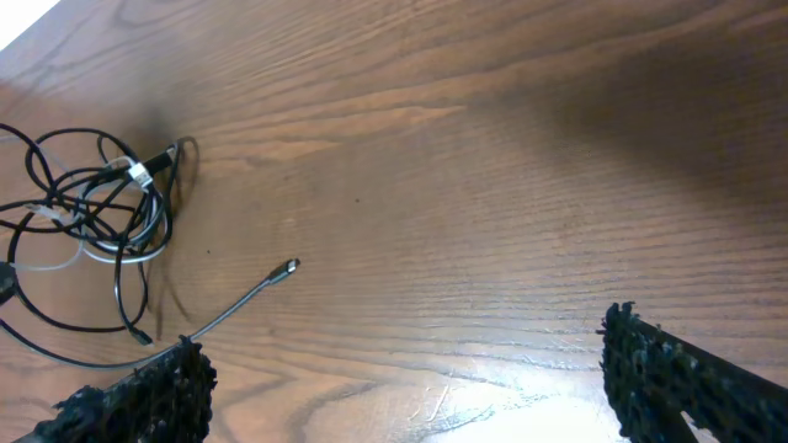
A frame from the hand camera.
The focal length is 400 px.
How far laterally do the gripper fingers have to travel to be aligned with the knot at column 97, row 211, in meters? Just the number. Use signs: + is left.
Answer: 0.286
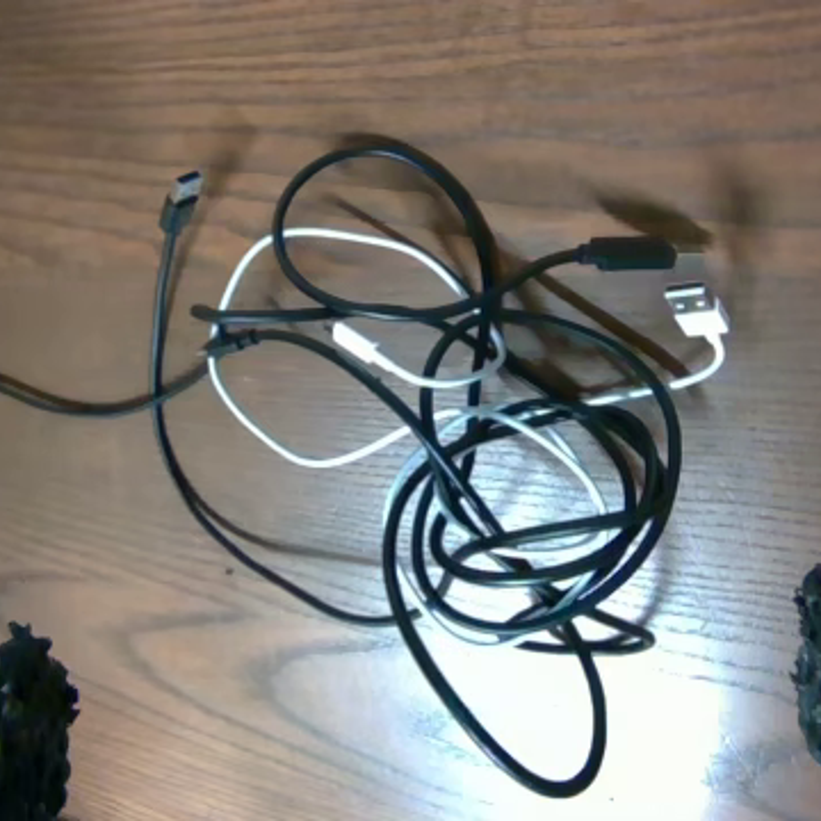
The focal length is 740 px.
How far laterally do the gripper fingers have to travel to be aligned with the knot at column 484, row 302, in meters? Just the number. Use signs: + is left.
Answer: -0.032
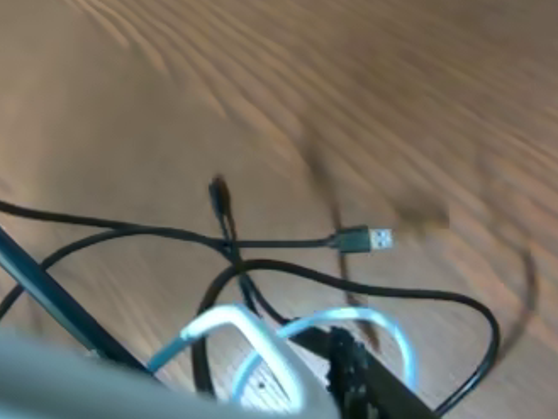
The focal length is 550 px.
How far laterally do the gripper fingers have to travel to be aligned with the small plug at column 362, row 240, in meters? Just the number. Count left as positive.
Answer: -0.102
